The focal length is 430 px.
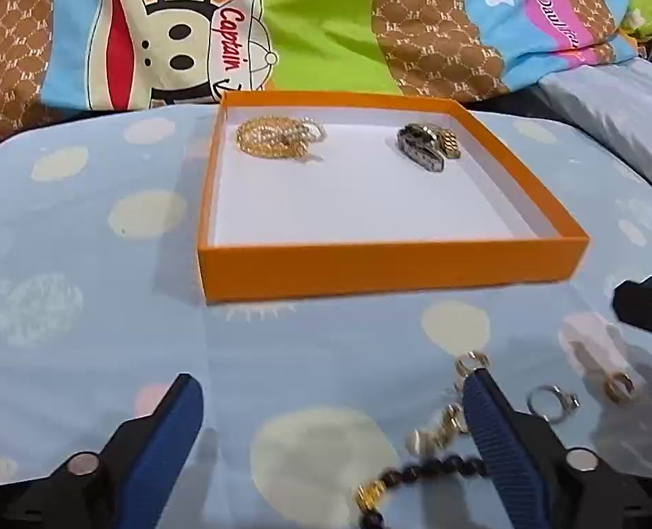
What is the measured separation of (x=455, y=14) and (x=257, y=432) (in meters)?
0.559

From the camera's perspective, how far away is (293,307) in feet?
0.662

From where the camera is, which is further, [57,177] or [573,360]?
[57,177]

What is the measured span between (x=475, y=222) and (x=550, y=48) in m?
0.428

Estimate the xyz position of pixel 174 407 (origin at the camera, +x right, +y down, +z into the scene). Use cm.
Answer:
(-3.7, 3.5, 9.5)

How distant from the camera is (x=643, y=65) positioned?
66.8 centimetres

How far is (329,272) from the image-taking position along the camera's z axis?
0.643 feet

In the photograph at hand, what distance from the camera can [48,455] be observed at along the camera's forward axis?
0.133 meters

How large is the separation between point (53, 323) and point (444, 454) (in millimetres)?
190

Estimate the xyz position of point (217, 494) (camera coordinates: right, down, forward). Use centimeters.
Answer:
(-3.9, 8.3, 13.5)

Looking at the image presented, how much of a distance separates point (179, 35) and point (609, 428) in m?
0.492

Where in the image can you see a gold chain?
(278, 137)

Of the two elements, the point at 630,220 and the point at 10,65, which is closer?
the point at 630,220

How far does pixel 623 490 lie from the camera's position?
0.058 m

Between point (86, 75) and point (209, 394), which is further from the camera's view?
point (86, 75)

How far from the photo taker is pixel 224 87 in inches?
16.42

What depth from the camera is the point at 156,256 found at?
0.221 meters

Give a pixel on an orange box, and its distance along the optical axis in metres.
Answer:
[393, 265], 0.199 metres

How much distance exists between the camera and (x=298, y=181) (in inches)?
11.18

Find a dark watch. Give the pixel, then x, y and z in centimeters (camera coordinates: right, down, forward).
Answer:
(428,145), at (8.1, -9.4, 32.3)
